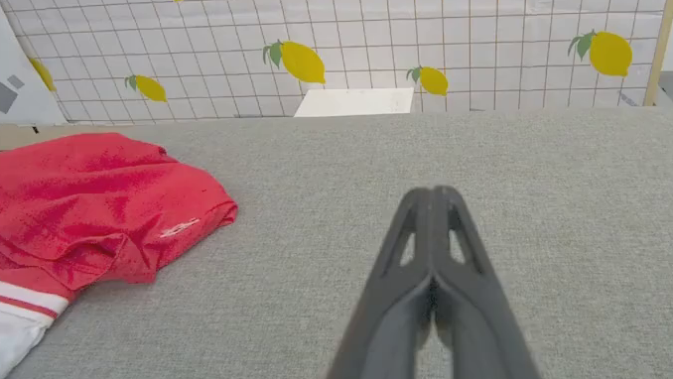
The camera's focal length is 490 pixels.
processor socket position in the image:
No processor socket visible
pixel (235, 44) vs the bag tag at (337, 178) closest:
Not found
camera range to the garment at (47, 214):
31.7 centimeters
